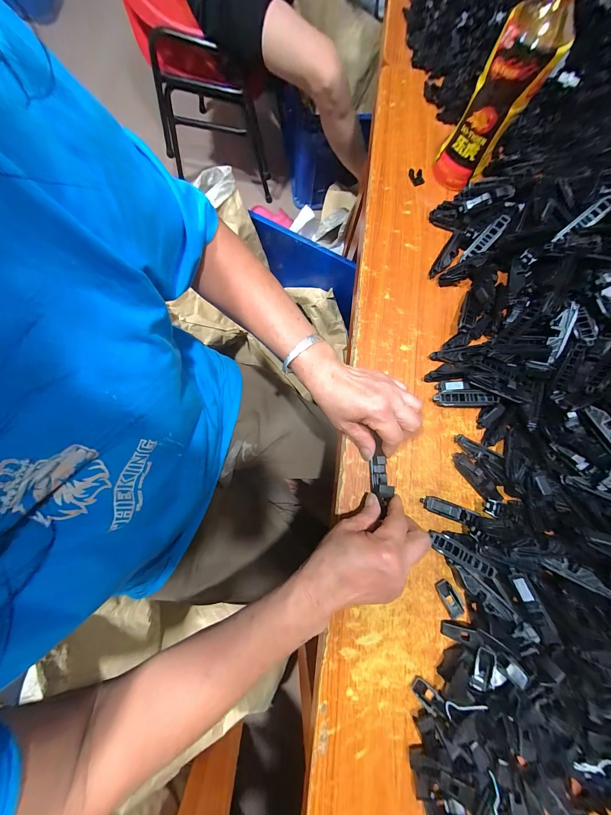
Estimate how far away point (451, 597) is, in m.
0.309
